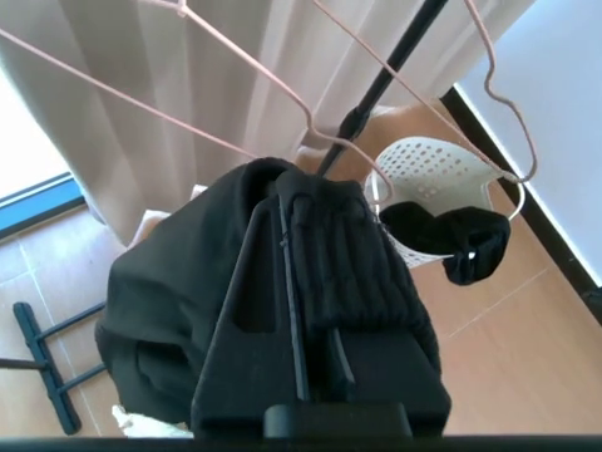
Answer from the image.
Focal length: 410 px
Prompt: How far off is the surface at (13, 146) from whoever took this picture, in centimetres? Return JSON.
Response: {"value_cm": 102.2}

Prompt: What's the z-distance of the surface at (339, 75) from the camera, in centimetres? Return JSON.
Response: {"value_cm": 110.4}

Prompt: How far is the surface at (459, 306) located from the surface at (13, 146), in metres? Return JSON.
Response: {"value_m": 1.507}

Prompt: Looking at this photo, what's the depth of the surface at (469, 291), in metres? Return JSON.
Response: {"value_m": 1.550}

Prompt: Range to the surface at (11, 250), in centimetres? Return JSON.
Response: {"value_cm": 121.4}

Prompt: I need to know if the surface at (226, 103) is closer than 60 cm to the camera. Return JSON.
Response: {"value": false}

